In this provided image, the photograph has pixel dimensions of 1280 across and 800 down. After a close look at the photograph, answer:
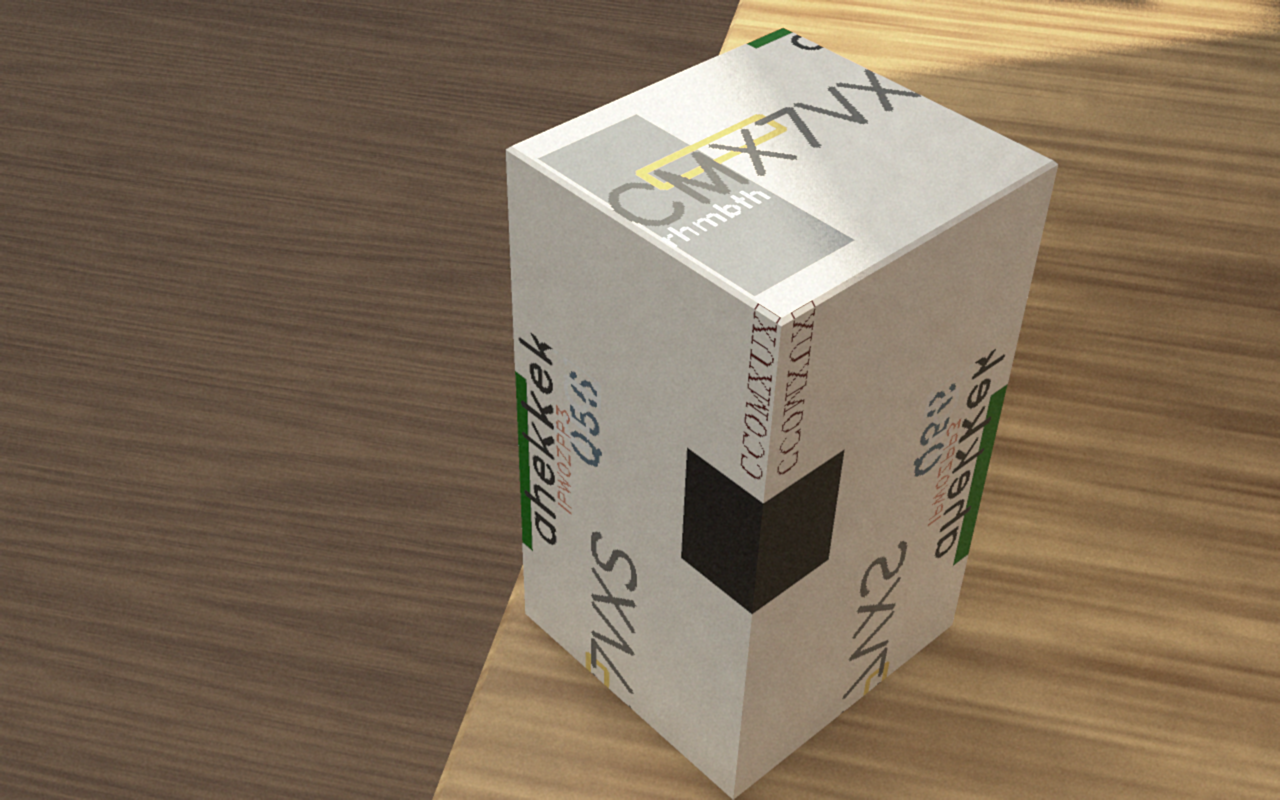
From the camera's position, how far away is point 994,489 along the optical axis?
389 millimetres

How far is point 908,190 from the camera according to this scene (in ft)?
0.867

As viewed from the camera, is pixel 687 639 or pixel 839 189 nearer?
pixel 839 189

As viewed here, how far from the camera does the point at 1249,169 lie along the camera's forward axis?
0.508 metres

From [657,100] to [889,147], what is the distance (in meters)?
0.044

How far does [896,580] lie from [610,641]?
0.062m

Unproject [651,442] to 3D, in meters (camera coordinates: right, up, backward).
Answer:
(0.002, -0.008, -0.279)

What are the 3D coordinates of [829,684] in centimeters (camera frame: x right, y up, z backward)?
(4.0, -5.9, -32.1)

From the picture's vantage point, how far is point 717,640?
29.3 centimetres

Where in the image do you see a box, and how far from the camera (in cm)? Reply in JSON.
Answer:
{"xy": [760, 385], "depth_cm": 24.7}

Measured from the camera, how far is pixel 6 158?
1.881 m

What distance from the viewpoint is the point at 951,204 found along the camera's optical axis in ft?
0.857

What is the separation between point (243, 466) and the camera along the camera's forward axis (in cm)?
147.5

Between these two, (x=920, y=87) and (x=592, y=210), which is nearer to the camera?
(x=592, y=210)

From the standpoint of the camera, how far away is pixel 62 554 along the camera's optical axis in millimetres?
1383

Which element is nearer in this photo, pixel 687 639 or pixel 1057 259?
pixel 687 639

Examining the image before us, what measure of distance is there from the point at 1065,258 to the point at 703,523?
0.761ft

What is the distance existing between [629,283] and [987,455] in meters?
0.097
